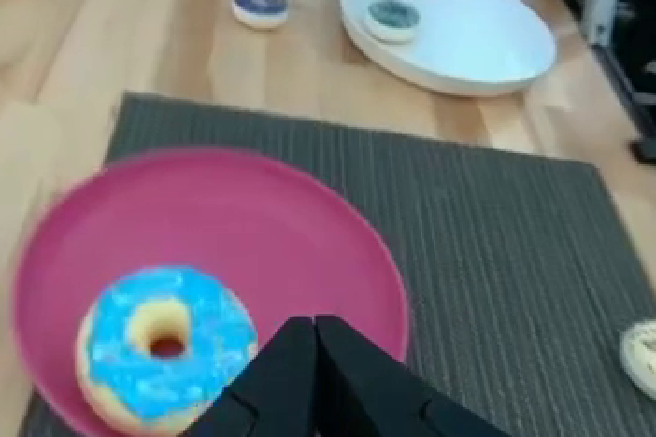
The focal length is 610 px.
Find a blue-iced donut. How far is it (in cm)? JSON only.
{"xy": [165, 307], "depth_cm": 28.0}
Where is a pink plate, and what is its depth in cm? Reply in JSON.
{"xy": [210, 208], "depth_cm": 36.0}
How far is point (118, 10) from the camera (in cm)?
50.6
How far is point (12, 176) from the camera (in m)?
0.36
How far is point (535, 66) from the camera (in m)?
0.52
